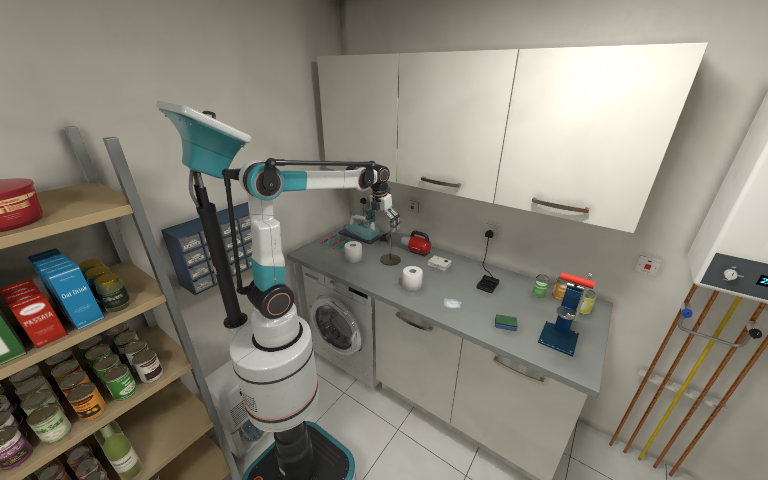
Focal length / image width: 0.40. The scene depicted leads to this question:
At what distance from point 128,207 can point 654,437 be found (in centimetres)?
265.0

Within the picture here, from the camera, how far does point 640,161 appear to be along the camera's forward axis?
3.807ft

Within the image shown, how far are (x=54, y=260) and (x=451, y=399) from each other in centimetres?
180.4

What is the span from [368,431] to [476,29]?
7.591 feet

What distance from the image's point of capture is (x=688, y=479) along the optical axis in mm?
1773

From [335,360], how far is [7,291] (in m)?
1.800

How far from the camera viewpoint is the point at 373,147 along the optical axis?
182.4cm

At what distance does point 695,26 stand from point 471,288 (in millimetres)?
1371

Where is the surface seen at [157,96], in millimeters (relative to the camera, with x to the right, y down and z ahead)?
(-940, -596, 1352)

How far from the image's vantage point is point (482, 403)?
1.677 meters

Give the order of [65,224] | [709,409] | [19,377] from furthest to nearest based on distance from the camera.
[709,409] > [19,377] > [65,224]

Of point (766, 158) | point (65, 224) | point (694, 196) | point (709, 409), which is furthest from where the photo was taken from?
point (709, 409)

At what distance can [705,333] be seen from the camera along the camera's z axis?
1.506 m

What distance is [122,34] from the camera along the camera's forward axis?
3.980ft

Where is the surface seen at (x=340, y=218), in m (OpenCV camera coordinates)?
(-0.336, -0.166, 2.519)

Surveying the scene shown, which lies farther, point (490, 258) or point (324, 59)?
point (490, 258)

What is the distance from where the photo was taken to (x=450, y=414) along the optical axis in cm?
185.9

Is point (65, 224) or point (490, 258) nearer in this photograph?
point (65, 224)

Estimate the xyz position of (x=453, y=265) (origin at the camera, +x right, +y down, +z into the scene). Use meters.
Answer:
(0.429, 0.157, 2.012)

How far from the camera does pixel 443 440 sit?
77.16 inches

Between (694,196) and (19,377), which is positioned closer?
(19,377)

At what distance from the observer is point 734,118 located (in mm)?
1206

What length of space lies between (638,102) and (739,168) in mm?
451
